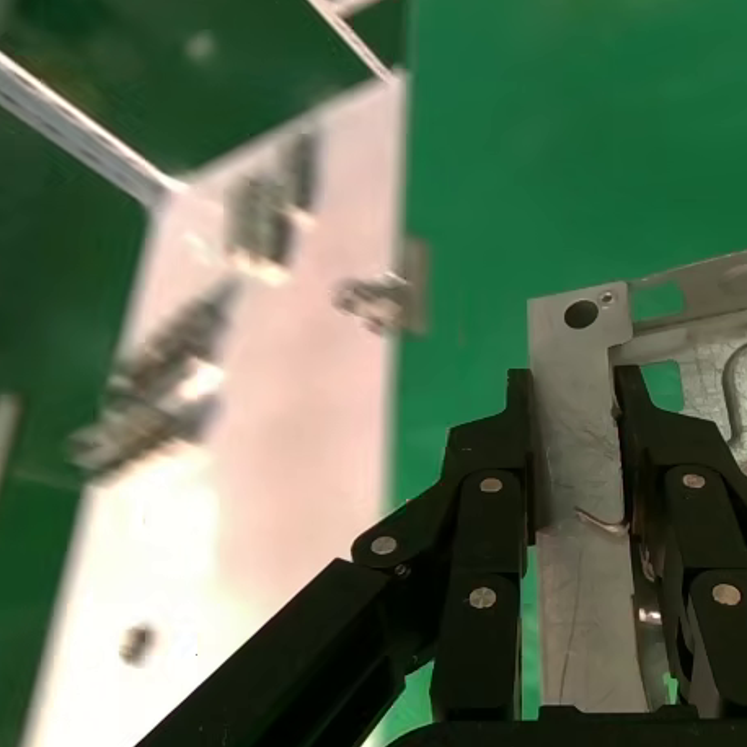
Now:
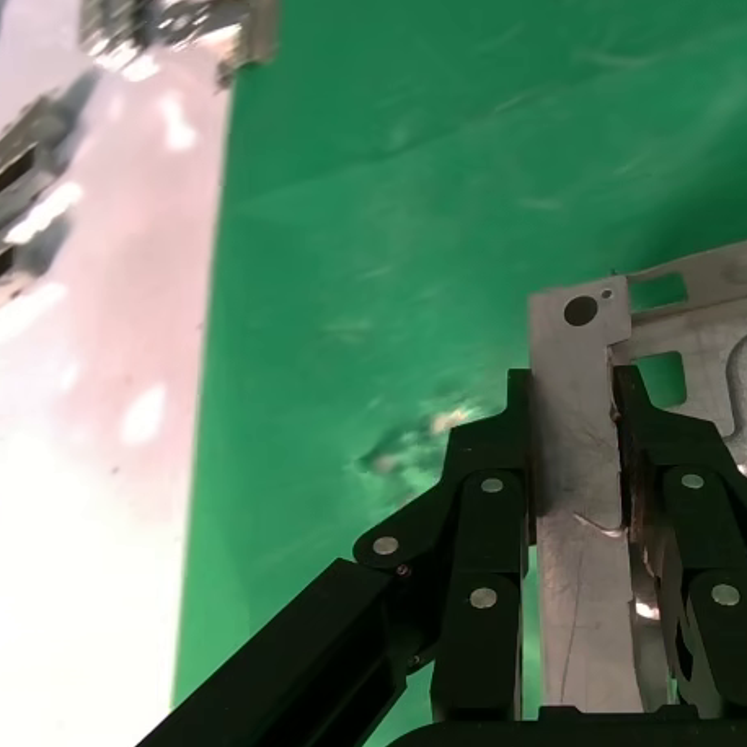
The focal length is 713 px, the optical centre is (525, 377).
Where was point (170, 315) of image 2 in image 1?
[312, 483]
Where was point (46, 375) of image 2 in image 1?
[205, 525]
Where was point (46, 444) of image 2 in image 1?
[206, 582]
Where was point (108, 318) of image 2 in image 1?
[258, 482]
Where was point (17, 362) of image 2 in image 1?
[178, 513]
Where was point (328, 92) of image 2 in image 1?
[467, 357]
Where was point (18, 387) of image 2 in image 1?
[180, 533]
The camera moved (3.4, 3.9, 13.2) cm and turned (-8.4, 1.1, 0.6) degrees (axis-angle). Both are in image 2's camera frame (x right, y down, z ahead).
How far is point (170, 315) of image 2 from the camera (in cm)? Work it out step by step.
Match in image 1: (312, 483)
Lens distortion: small
With the camera's turn undone = (312, 483) rotated by (8.4, -1.1, -0.6) degrees = (300, 380)
Parallax in x = 300 - 170 = 130 px
Pixels from centre = 300 - 525 = -225 px
Depth = (focal length · move right - pixels from centre · move ahead) / parallax = (713 · 3.4 - (-225) · 13.2) / 130 = (2424.2 - (-2970)) / 130 = 5394.2 / 130 = 41.5 cm
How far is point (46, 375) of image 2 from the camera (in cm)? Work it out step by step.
Match in image 1: (205, 525)
Lens distortion: small
With the camera's turn undone = (205, 525) rotated by (8.4, -1.1, -0.6) degrees = (196, 423)
Parallax in x = 196 - 46 = 150 px
Pixels from centre = 196 - 525 = -329 px
Depth = (focal length · move right - pixels from centre · move ahead) / parallax = (713 · 3.4 - (-329) · 13.2) / 150 = (2424.2 - (-4342.8)) / 150 = 6767 / 150 = 45.1 cm
